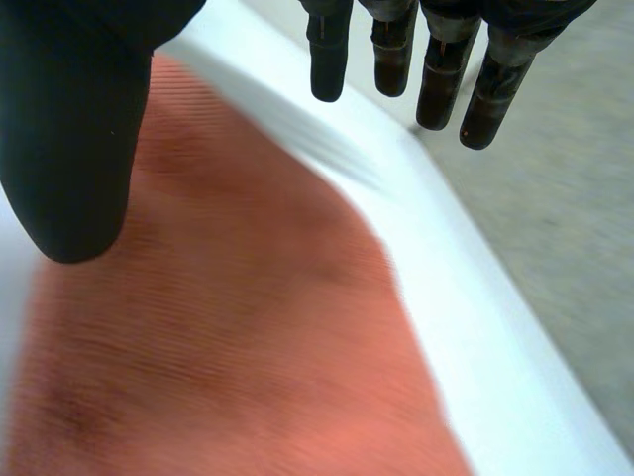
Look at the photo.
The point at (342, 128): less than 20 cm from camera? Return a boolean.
false
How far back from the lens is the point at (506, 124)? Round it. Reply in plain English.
Looking through the camera, the point at (506, 124) is about 73 cm away.
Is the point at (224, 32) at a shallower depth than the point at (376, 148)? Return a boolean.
true
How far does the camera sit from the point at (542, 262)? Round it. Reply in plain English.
The scene depth at the point at (542, 262) is 62 cm.
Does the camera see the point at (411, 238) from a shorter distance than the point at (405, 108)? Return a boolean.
true
